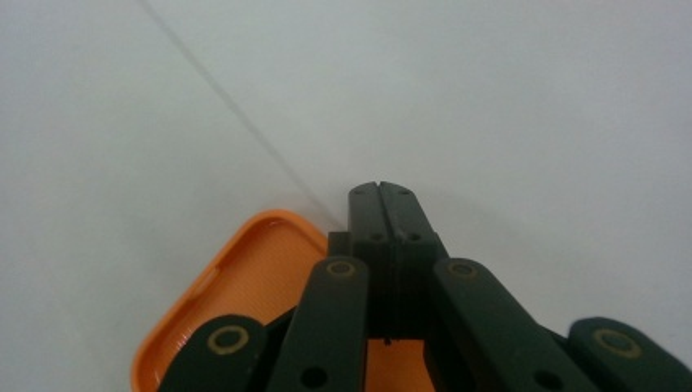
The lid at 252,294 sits 11.7 centimetres from the camera.
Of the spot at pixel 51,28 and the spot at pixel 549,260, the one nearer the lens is the spot at pixel 549,260.
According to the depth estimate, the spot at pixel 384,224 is 8.1 centimetres from the camera.
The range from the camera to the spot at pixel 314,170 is 12.3 centimetres.
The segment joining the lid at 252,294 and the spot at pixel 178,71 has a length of 9.1 centimetres.
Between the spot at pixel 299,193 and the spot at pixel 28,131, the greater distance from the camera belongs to the spot at pixel 28,131.
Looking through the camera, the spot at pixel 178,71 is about 13.9 centimetres away.
